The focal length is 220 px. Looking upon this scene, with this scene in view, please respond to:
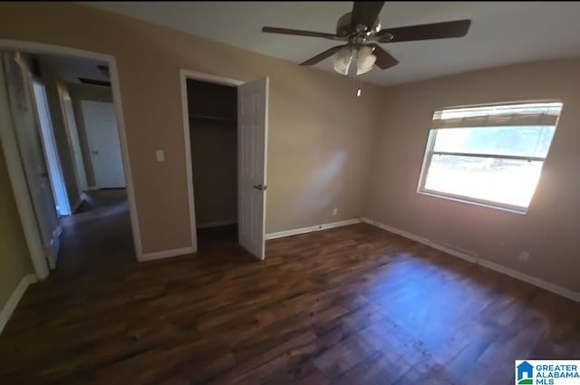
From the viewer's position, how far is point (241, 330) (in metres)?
1.71

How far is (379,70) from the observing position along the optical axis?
299 centimetres

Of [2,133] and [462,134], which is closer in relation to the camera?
[2,133]

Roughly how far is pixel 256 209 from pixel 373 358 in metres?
1.75

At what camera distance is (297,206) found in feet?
11.3

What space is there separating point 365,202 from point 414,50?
255 centimetres

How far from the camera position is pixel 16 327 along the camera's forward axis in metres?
1.62

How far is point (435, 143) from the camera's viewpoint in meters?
3.33

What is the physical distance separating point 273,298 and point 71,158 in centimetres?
496

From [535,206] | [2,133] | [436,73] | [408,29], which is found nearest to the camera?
[408,29]

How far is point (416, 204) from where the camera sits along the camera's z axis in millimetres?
3510

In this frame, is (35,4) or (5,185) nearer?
(35,4)

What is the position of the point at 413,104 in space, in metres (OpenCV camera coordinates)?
(1.89, -1.34, 3.44)

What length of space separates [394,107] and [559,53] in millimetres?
1771

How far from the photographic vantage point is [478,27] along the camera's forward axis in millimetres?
1806

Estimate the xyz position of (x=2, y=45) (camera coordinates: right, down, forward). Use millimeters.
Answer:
(-2167, -1106, 1693)

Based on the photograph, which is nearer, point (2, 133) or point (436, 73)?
point (2, 133)

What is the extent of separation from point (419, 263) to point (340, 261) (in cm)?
101

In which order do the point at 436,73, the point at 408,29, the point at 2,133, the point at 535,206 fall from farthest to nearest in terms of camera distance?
the point at 436,73, the point at 535,206, the point at 2,133, the point at 408,29

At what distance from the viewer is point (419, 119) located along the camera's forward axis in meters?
3.39

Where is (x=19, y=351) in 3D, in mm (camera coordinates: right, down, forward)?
(-1760, 1032, 1463)

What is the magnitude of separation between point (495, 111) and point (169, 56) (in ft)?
12.2

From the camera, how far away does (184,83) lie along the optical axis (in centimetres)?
236
